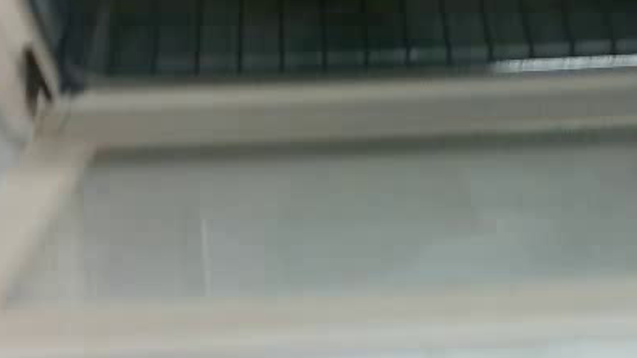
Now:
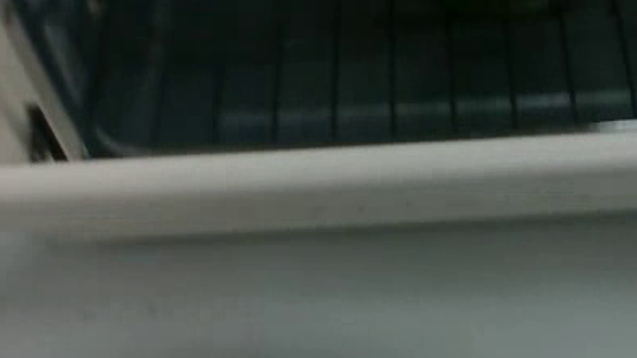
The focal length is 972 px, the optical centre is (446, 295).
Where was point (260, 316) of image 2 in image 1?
[186, 203]
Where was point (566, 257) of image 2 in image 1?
[404, 164]
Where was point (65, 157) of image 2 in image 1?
[46, 83]
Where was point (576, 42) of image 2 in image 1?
[412, 14]
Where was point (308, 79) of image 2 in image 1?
[219, 36]
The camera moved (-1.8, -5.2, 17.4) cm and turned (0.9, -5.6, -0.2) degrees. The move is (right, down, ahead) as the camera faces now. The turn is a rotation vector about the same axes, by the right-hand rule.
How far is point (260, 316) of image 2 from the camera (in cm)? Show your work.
Same point in image 1: (186, 203)
Lens distortion: small
Without the rotation = (186, 203) rotated by (-0.9, 5.6, 0.2) degrees = (286, 219)
Parallax in y = 219 - 316 = -97 px
Pixels from centre = 219 - 295 = -76 px
Depth = (focal length · move down - pixels from centre · move ahead) / parallax = (972 · (-5.2) - (-76) · 17.4) / (-97) = (-5054.4 - (-1322.4)) / (-97) = -3732 / (-97) = 38.5 cm
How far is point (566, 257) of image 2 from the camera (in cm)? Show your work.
Same point in image 1: (404, 164)
Lens distortion: small
Without the rotation = (404, 164) rotated by (-0.9, 5.6, 0.2) degrees = (500, 179)
Parallax in y = 179 - 257 = -78 px
Pixels from centre = 179 - 295 = -116 px
Depth = (focal length · move down - pixels from centre · move ahead) / parallax = (972 · (-5.2) - (-116) · 17.4) / (-78) = (-5054.4 - (-2018.4)) / (-78) = -3036 / (-78) = 38.9 cm
